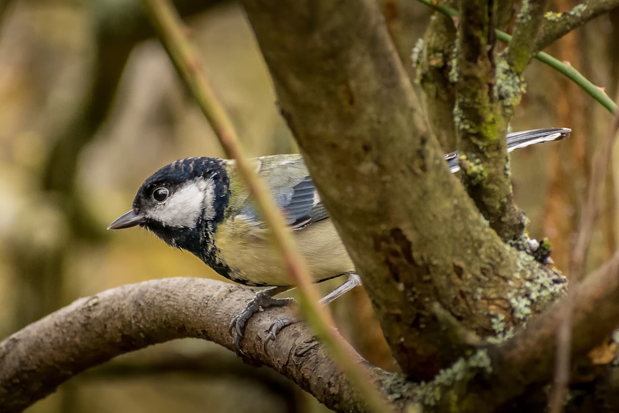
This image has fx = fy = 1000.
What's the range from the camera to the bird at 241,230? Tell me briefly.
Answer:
Close to 28 centimeters.
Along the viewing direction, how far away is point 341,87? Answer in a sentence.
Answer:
The camera is 17 centimeters from point 341,87.
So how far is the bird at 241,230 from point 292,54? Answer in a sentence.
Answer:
I get 11 centimeters.
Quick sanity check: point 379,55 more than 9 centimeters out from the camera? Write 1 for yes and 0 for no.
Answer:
1
